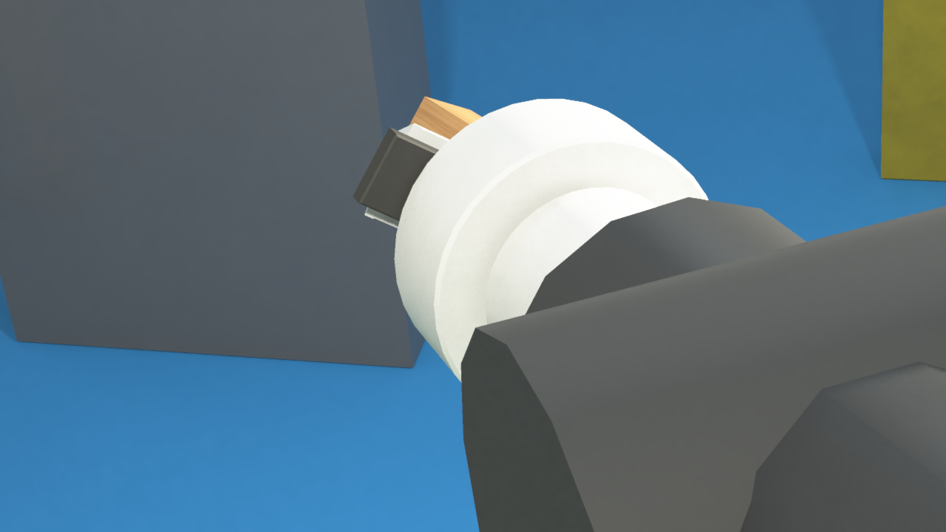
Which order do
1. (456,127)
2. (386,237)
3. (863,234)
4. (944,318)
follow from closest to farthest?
(944,318) → (863,234) → (456,127) → (386,237)

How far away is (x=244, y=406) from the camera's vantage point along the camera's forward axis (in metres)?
2.202

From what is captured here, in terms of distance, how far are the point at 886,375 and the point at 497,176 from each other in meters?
0.150

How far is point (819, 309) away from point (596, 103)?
230.5cm

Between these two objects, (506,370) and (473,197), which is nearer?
(506,370)

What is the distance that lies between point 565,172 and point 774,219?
62mm

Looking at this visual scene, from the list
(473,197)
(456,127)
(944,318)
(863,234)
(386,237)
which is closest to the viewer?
(944,318)

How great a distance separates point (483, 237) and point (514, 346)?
12.4 centimetres

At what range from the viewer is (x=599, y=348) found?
0.365m

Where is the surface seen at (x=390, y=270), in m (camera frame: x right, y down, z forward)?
(-0.083, 0.005, 2.162)

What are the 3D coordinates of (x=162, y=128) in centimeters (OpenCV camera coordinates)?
(-30.7, -13.6, 212.9)

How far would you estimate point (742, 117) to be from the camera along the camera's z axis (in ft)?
8.533

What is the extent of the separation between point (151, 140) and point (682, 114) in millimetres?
751

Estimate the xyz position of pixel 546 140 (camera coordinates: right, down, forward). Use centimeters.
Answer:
(1.7, -2.9, 49.2)

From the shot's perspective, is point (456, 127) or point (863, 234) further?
point (456, 127)

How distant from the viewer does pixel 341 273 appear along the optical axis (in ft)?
7.146

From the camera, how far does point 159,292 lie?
2.248m

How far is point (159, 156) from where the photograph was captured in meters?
2.150

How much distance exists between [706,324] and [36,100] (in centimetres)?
184.9

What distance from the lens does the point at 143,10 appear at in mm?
2057

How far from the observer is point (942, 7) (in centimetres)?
231.4

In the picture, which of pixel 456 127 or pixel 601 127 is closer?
pixel 601 127

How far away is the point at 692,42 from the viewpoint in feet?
9.094
